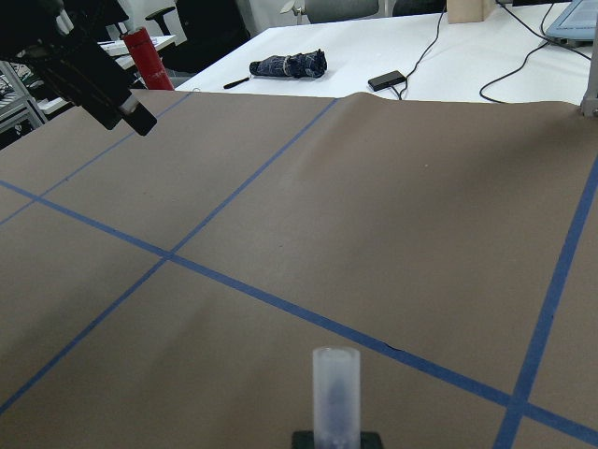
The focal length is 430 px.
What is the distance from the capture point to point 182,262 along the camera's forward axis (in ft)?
1.701

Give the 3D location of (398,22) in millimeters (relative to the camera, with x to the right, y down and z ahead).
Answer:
(291, -586, 1262)

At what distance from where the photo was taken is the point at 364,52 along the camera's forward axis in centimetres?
115.6

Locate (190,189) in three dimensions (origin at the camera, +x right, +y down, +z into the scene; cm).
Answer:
(-16.4, -5.0, 64.7)

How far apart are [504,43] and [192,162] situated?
747 mm

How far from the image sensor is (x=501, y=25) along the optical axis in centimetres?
104.1

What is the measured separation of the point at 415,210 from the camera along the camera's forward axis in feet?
1.549

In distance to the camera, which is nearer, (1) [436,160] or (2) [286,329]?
(2) [286,329]

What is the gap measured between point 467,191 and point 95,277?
1.507 feet

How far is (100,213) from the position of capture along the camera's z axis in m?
0.668

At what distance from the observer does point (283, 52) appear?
4.421 ft

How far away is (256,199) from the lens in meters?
0.575

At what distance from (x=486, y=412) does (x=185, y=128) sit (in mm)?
713

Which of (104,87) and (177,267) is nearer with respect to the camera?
(104,87)

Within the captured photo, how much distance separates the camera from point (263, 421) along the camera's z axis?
336 mm

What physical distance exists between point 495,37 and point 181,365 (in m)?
1.000

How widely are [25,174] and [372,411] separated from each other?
0.877 meters

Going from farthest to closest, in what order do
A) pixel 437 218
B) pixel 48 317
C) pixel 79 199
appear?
pixel 79 199 > pixel 48 317 > pixel 437 218

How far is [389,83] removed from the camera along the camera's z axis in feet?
3.152

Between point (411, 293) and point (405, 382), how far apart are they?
0.086m

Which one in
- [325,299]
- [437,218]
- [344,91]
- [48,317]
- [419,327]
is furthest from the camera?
[344,91]

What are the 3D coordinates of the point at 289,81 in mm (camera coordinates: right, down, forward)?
(-27, -376, 1151)

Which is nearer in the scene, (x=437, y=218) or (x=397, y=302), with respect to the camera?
(x=397, y=302)
